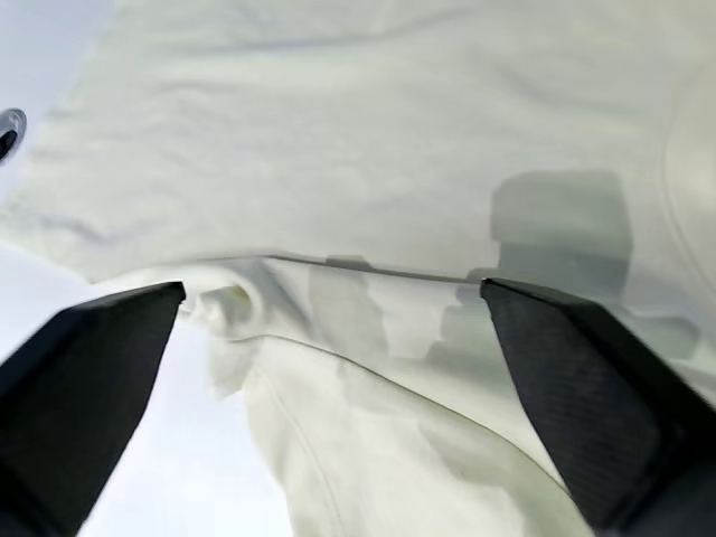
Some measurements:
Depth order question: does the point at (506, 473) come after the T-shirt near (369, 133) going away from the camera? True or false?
false
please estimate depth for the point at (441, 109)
194 mm
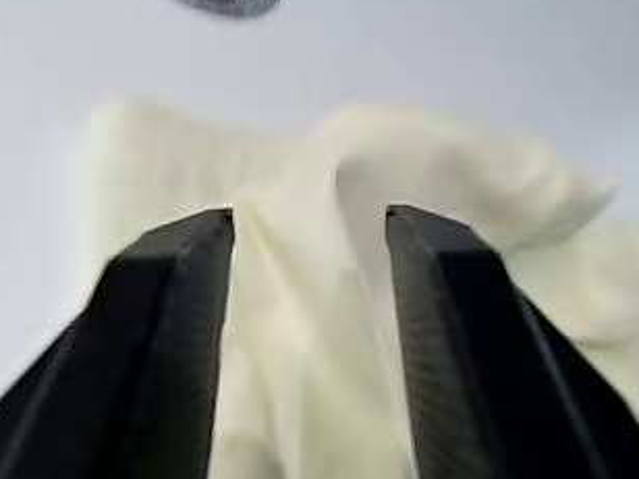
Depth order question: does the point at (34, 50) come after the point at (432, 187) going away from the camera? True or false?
false
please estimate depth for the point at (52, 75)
172 mm
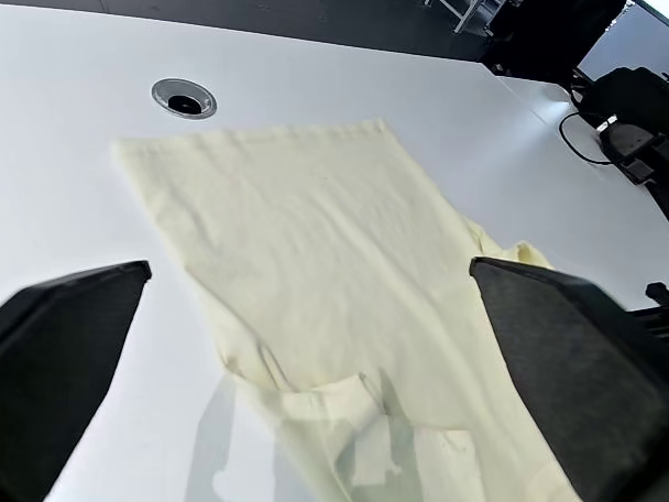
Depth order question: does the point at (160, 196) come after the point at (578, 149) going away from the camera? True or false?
false
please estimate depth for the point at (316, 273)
297 mm
